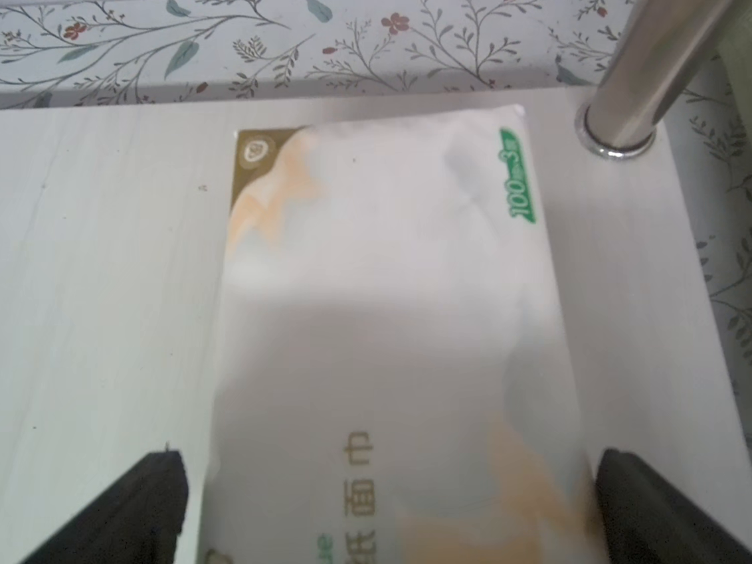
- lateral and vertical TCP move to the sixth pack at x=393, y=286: Right by 0.0 cm and up by 2.9 cm
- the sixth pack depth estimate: 10.6 cm
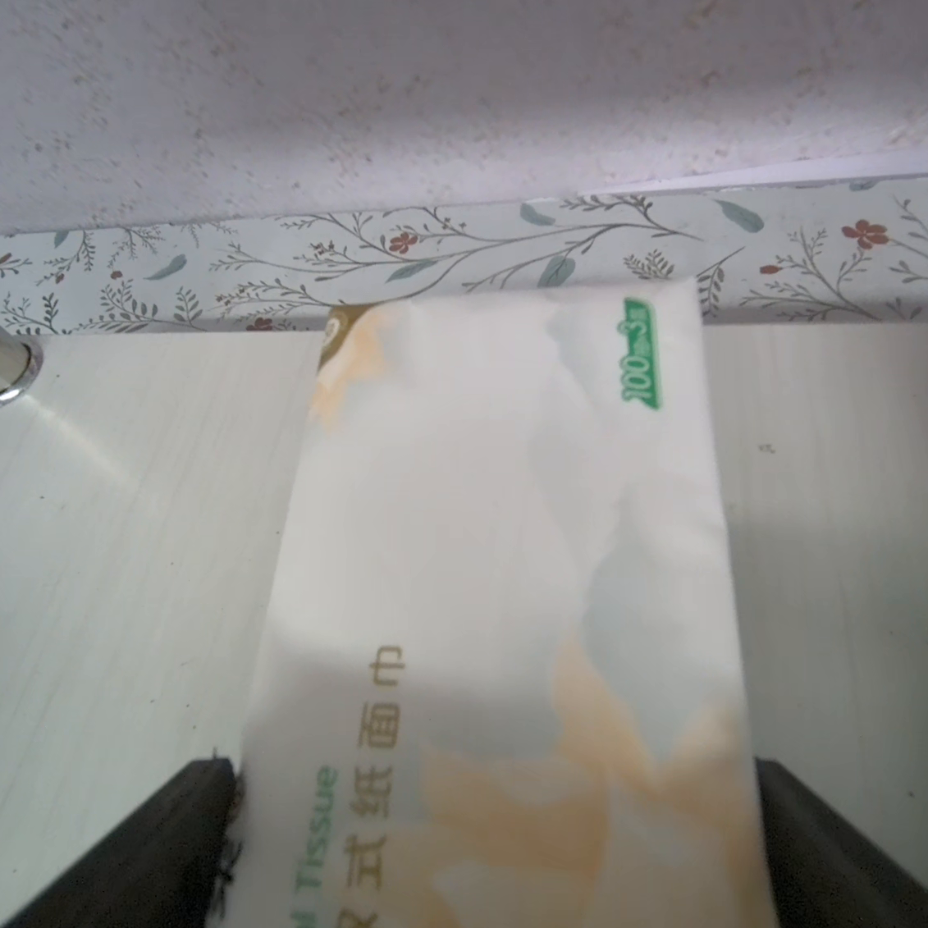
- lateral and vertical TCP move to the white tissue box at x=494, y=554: Right by 0.2 cm and up by 3.1 cm
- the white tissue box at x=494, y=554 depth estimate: 10.2 cm
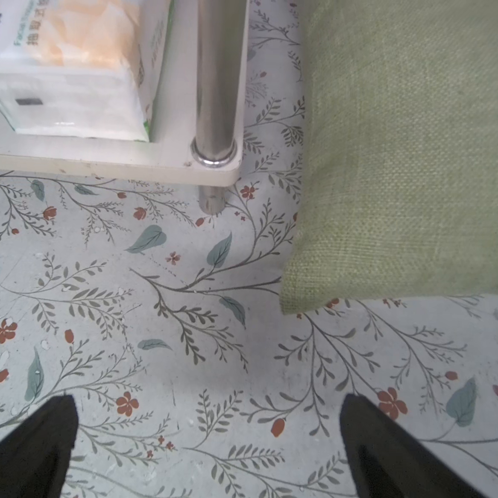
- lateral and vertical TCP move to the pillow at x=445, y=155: Right by 11.4 cm and up by 6.5 cm
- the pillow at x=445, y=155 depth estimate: 13.9 cm
